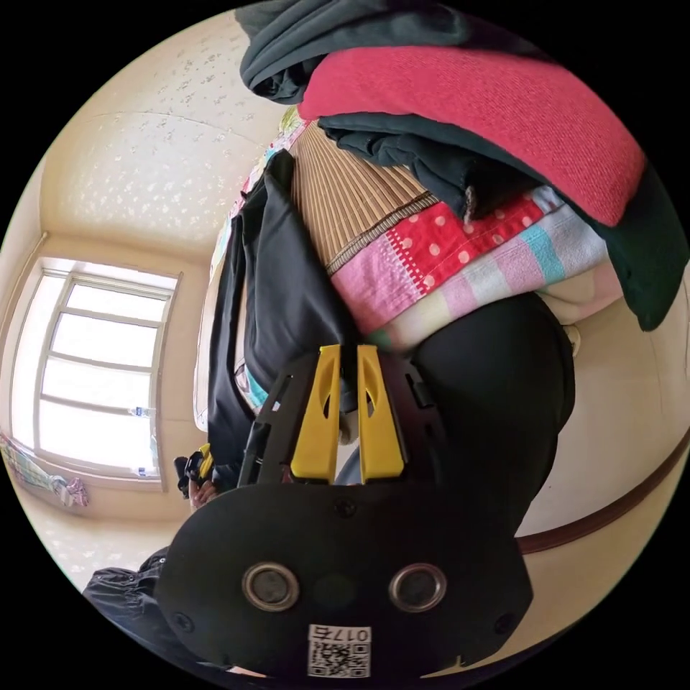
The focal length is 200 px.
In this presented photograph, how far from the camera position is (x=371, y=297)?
152 mm

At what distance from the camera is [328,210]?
200 mm

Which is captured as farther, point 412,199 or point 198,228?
point 198,228

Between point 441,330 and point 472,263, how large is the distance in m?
0.049

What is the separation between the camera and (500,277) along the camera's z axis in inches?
3.73

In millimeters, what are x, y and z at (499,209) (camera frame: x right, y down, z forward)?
(100, -90, 84)

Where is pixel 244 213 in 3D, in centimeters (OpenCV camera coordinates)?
(-28.5, -39.7, 45.9)

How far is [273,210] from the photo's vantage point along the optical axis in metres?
0.305

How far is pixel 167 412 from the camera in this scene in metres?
1.110

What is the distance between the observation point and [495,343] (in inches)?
3.95

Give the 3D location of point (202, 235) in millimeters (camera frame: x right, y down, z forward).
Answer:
(-1299, -1072, 1405)

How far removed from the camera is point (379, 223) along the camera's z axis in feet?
0.456

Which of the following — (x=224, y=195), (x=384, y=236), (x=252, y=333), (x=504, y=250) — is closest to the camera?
(x=504, y=250)

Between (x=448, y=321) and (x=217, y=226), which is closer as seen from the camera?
(x=448, y=321)

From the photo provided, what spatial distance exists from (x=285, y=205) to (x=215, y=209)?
1.655 m

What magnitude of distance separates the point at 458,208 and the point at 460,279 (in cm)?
4.4

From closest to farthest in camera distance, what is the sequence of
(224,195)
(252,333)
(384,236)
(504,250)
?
(504,250) → (384,236) → (252,333) → (224,195)

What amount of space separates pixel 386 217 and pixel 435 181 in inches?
2.05

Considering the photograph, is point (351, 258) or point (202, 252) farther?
point (202, 252)

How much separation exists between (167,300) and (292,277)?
2.183 m

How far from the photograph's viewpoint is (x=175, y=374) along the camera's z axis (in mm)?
1247

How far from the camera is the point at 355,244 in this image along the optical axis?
0.507ft

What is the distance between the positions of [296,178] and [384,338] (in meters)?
0.421
